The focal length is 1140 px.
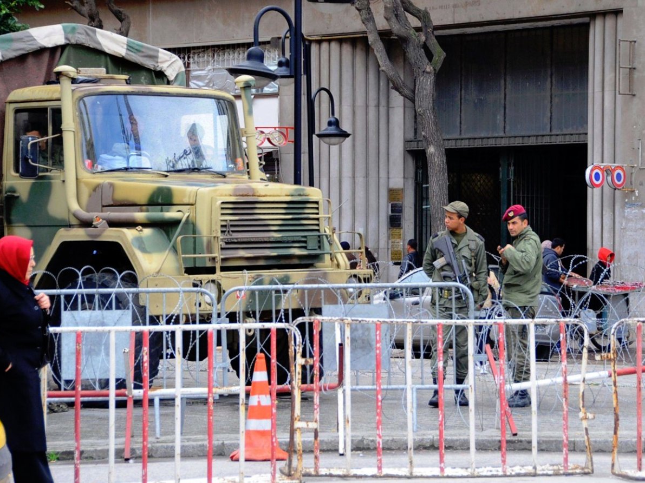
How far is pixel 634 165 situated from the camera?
20.7 metres

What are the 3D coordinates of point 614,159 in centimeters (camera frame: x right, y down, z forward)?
(542, -152, 2121)

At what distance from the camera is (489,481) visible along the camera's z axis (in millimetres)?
8116

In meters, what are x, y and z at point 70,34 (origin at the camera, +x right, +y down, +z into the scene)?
(-2.80, -2.30, 12.70)

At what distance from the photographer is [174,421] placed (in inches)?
416

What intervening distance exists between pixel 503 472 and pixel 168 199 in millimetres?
4491

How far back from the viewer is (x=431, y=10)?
75.7ft

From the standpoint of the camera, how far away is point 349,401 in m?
8.17

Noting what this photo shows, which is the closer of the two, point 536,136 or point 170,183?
point 170,183

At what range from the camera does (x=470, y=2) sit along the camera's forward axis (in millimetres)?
22652

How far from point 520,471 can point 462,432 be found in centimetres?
160

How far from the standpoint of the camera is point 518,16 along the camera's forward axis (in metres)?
22.1

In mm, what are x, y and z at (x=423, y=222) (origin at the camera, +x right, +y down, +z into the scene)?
(2160, -406, 24497)

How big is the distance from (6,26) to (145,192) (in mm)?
7101

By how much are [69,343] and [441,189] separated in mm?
11945

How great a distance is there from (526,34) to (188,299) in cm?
1427

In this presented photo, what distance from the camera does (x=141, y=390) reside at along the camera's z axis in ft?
27.8

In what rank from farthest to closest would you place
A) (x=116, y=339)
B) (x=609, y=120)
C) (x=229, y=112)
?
(x=609, y=120)
(x=229, y=112)
(x=116, y=339)

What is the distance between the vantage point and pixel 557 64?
2248 centimetres

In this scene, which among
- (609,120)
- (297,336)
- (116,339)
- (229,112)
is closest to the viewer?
(297,336)

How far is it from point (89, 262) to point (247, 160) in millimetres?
2250

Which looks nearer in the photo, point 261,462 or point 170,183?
point 261,462
